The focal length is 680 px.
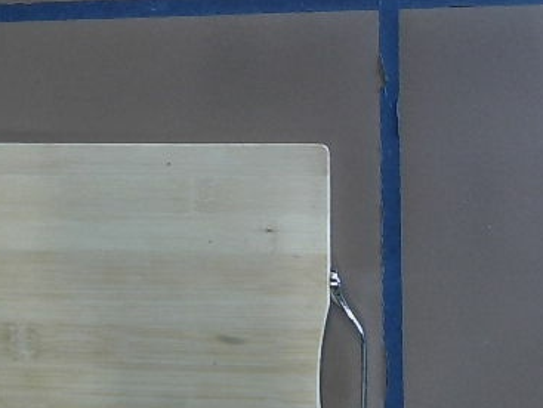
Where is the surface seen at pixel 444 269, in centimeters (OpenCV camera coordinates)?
(8.9, 3.4, 34.9)

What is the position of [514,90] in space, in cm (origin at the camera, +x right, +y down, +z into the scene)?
(12.4, -5.8, 34.0)

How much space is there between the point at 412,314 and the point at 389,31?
0.147 metres

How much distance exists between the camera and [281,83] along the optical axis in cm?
35.5

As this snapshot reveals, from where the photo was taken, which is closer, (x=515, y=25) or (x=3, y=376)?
(x=515, y=25)

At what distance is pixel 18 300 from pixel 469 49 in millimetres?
265

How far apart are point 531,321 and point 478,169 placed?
82 millimetres

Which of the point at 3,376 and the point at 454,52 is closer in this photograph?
the point at 454,52

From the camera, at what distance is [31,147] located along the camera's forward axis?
0.361 meters

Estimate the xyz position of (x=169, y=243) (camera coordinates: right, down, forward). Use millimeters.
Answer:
(-51, 20, 352)

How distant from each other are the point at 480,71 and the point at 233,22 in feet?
0.428

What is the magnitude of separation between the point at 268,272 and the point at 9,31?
0.622ft

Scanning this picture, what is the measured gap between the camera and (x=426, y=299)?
0.351m

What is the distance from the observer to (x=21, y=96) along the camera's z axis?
37.3 centimetres

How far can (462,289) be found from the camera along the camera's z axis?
348 mm

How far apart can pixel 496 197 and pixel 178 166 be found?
0.163 meters

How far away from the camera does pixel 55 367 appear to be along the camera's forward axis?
0.361 m

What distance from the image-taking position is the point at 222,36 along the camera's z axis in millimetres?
358

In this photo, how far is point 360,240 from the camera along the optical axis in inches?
13.92

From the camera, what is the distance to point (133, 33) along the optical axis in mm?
364
